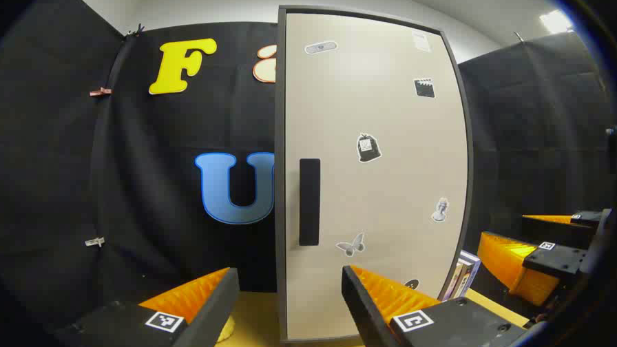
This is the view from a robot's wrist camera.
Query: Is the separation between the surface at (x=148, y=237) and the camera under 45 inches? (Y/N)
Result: Y
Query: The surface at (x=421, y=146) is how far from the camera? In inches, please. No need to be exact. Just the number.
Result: 14
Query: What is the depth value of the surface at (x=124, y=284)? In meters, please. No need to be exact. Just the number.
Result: 0.63
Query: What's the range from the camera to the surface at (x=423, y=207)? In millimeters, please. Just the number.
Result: 359
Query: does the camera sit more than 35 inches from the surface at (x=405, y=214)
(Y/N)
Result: N
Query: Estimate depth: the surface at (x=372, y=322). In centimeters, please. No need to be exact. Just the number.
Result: 8
